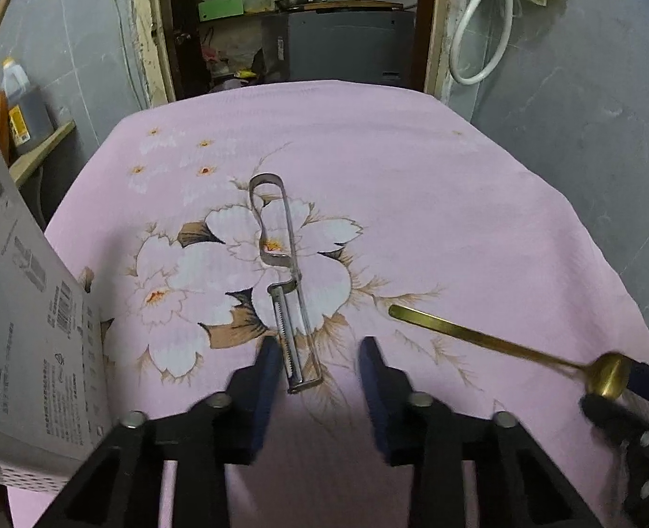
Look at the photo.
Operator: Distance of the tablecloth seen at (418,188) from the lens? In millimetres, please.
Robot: roughly 203mm
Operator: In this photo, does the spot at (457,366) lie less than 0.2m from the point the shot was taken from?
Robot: yes
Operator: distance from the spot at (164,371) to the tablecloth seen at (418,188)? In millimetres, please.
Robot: roughly 200mm
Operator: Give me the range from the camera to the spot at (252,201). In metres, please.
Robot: roughly 0.188m
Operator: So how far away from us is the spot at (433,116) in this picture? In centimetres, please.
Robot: roughly 31.1cm
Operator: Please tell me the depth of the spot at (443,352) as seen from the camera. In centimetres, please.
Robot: roughly 12.3cm
